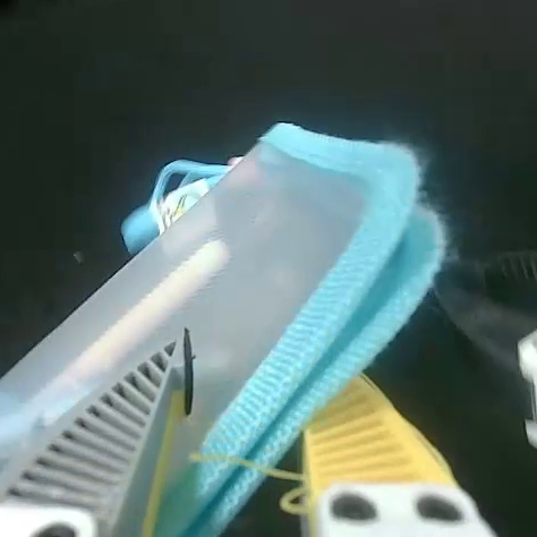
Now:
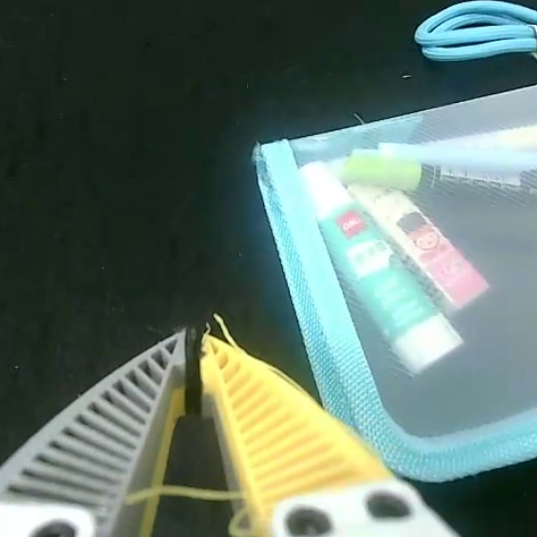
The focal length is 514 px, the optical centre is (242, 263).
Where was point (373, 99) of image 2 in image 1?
[71, 285]
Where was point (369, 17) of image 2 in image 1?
[53, 203]
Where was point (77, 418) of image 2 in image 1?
on the gripper
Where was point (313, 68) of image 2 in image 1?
[13, 271]
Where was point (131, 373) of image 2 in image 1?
on the gripper
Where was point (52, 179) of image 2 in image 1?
out of view
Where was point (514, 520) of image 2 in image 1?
out of view
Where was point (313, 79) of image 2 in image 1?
[16, 282]
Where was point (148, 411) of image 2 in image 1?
on the gripper
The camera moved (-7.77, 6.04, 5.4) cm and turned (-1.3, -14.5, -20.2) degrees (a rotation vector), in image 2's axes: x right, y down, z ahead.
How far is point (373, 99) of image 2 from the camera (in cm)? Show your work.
Match in image 1: (71, 285)
Lens distortion: small
With the camera's turn undone = (71, 285) rotated by (1.3, 14.5, 20.2) degrees = (209, 237)
Disparity in x = 209 - 373 = -164 px
Pixels from centre = 209 - 242 = -33 px
Depth = (focal length * move right - pixels from centre * move ahead) / disparity = (514 * (-7.77) - (-33) * 5.4) / (-164) = (-3993.78 - (-178.2)) / (-164) = -3815.58 / (-164) = 23.3 cm
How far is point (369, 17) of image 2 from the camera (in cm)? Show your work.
Match in image 1: (53, 203)
Lens distortion: small
With the camera's turn undone = (53, 203) rotated by (1.3, 14.5, 20.2) degrees = (220, 158)
Disparity in x = 220 - 369 = -149 px
Pixels from centre = 220 - 242 = -22 px
Depth = (focal length * move right - pixels from centre * move ahead) / disparity = (514 * (-7.77) - (-22) * 5.4) / (-149) = (-3993.78 - (-118.8)) / (-149) = -3874.98 / (-149) = 26.0 cm
